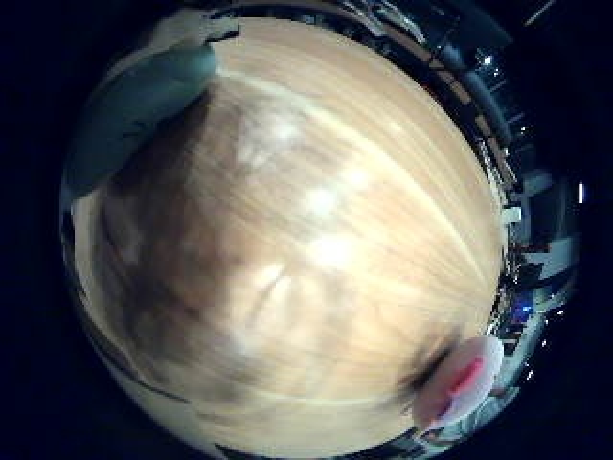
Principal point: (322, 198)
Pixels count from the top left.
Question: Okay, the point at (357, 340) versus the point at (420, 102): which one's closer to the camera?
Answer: point at (357, 340)

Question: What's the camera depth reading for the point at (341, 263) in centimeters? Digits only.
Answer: 6.7

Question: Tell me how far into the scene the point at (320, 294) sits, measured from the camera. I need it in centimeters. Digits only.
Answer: 6.1

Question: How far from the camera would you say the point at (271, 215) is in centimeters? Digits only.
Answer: 6.1

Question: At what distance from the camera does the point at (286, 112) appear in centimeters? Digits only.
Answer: 7.4

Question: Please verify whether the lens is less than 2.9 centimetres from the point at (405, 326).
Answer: No.

